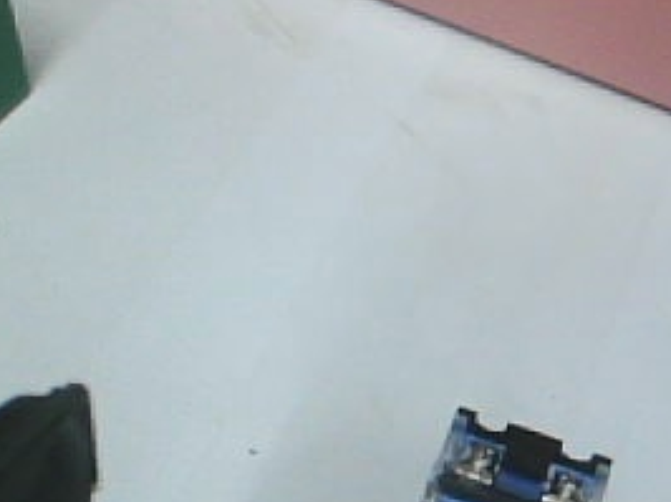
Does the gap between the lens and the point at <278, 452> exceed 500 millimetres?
No
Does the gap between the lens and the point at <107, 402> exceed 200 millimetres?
Yes
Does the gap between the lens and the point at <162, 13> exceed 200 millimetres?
Yes
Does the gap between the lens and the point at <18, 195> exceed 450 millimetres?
No
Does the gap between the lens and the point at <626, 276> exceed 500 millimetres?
No
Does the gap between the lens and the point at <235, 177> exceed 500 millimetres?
No
